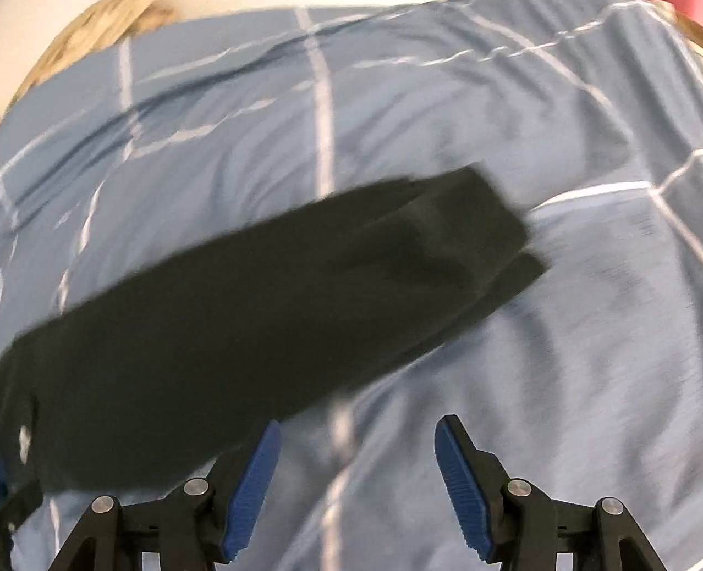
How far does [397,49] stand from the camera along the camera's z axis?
41.1 centimetres

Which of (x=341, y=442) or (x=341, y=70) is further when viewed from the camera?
(x=341, y=70)

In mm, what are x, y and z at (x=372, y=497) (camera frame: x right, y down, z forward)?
(11, 116, 161)

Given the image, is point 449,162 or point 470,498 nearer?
point 470,498

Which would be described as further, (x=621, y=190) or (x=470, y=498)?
(x=621, y=190)

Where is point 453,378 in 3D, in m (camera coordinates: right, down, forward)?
(0.060, 0.053, 0.187)

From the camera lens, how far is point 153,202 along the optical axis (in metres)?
0.29

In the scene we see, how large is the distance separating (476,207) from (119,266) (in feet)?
1.00

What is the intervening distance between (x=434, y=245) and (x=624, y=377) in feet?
0.48

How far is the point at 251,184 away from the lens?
28.2 cm

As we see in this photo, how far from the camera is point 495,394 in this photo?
174 mm

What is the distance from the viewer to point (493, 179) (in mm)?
252

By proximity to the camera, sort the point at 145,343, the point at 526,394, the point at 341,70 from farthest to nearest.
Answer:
the point at 341,70 > the point at 145,343 > the point at 526,394

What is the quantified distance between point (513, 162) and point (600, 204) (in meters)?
0.08

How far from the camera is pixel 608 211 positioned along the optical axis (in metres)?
0.21

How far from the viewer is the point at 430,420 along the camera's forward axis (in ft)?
0.58

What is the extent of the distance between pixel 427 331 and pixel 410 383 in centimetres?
3.6

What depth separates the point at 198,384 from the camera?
0.19 m

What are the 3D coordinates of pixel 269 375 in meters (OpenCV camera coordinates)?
(-0.047, 0.050, 0.183)

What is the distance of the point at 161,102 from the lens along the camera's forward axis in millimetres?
454

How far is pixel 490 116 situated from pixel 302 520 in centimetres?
36.9

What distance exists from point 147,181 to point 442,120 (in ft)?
1.11

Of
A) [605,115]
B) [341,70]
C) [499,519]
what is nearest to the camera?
[499,519]
